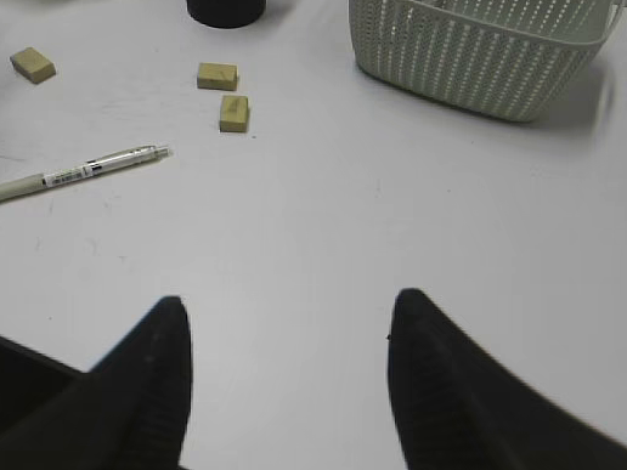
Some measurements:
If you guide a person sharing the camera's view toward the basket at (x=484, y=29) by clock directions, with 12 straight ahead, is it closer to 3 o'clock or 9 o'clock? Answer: 3 o'clock
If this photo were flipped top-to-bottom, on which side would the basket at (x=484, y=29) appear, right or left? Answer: Right
